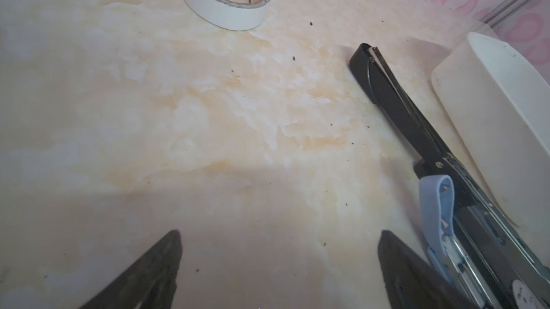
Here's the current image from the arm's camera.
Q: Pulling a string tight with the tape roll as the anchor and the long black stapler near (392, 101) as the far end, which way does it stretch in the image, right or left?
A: Right.
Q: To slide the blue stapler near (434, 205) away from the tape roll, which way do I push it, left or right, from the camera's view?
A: Right.
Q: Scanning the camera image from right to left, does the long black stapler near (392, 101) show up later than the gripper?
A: No.
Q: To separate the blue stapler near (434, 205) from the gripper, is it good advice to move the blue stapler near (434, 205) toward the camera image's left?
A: No.
